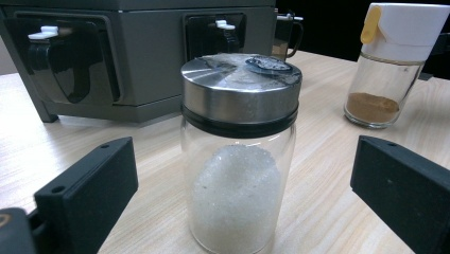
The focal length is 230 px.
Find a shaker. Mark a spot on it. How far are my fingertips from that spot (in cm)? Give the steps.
Where the fingertips would meet: at (245, 140), depth ≈ 11.2 cm
Shaker: at (241, 87), depth ≈ 8.4 cm
Forward = object depth - fingertip depth = 8.4 - 11.2 = -2.8 cm
Right of the fingertips ≈ -0.4 cm
Down from the fingertips ≈ -2.1 cm
Distance = √(forward² + right² + down²) = √((-2.8)² + (-0.4)² + (-2.1)²) = 3.5 cm
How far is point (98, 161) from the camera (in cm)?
7.1
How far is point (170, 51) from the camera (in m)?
0.234
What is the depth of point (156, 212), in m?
0.157
